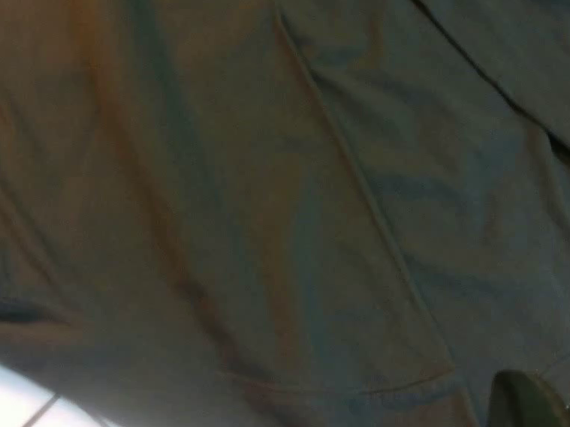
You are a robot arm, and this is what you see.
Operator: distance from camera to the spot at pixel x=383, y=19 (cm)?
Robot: approximately 38.3 cm
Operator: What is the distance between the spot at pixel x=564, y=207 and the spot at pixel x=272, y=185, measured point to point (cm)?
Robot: approximately 17.1 cm
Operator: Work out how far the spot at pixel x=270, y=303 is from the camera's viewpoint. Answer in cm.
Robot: approximately 32.5 cm
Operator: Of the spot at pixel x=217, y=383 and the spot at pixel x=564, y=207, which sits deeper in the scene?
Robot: the spot at pixel x=564, y=207
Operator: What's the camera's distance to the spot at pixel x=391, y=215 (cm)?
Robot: approximately 35.5 cm
